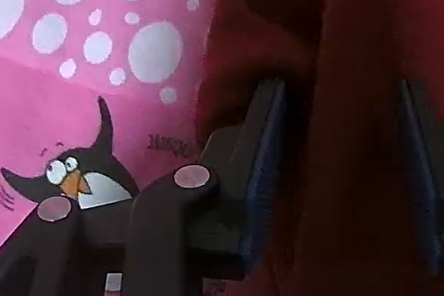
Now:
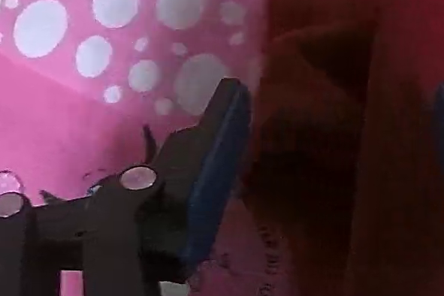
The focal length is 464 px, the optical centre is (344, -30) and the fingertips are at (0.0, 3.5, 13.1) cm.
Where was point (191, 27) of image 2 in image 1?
out of view
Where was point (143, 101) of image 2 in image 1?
[97, 73]
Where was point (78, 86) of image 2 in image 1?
[35, 63]
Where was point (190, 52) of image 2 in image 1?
[144, 20]
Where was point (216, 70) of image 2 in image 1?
[170, 36]
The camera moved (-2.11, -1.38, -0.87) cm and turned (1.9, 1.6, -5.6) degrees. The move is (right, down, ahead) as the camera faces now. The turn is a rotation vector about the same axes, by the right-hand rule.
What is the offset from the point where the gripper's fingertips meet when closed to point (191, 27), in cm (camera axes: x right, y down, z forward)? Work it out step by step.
In image 1: out of view, so can't triangulate
Depth ≈ 16.6 cm
Right of the camera ≈ -5.7 cm
Down from the camera ≈ 2.1 cm
From the fingertips = (right, down, depth) − fingertips = (-5.7, 2.1, 16.6) − (0.0, 3.5, 13.1) = (-5.7, -1.4, 3.5) cm
Is that point where the fingertips would close? no
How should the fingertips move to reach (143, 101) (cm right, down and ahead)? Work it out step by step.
In image 1: (97, 73)
Lens distortion: too large to triangulate
Depth ≈ 14.0 cm
Right of the camera ≈ -6.7 cm
Down from the camera ≈ 4.4 cm
From the fingertips = (right, down, depth) − fingertips = (-6.7, 4.4, 14.0) − (0.0, 3.5, 13.1) = (-6.7, 0.9, 0.9) cm
Is that point where the fingertips would close? no
